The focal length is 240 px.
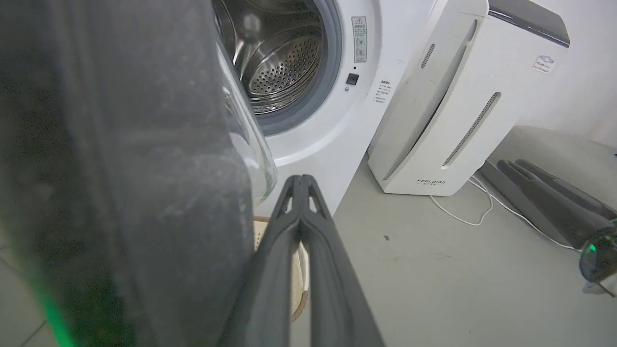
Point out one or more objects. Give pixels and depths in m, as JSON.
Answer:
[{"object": "white FEELBIRD appliance", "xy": [458, 106], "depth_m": 0.721}]

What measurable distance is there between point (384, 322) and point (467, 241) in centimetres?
52.9

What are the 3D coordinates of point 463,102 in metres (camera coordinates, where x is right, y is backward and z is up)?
(0.496, -0.714, 0.202)

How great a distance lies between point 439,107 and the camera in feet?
2.429

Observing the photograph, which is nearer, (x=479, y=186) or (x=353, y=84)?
(x=353, y=84)

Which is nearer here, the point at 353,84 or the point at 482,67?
the point at 353,84

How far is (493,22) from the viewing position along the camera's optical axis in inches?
22.83

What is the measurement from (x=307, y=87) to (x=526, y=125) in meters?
1.309

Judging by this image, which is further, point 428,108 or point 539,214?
point 539,214

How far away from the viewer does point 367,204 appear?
91.5 cm

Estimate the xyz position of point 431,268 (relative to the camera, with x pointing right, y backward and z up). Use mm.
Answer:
(414, -752, -329)

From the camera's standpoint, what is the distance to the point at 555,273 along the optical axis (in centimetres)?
84.4

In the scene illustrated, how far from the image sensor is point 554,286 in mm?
792

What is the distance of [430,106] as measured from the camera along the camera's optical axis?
2.516ft

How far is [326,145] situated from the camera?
1.814ft

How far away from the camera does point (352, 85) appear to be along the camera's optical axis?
0.485 m

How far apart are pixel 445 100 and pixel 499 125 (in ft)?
0.837

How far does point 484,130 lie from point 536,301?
59.8 cm
